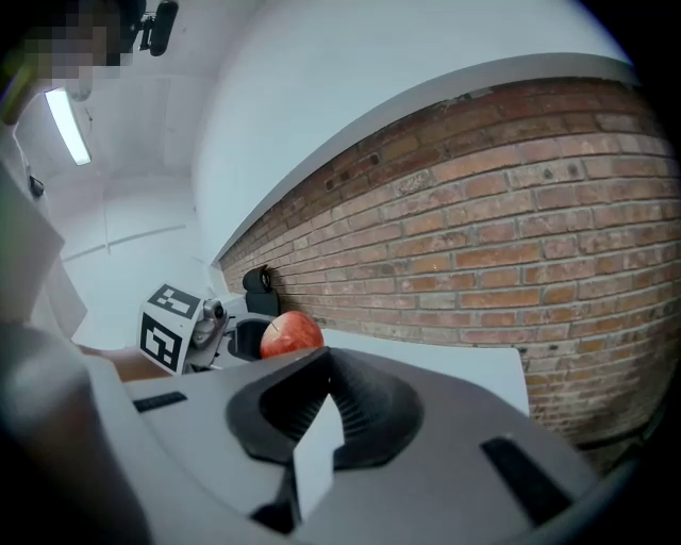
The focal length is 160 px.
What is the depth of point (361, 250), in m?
0.55
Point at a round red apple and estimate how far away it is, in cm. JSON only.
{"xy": [292, 332], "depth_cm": 16.5}
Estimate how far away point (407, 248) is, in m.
0.45
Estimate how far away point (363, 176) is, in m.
0.47
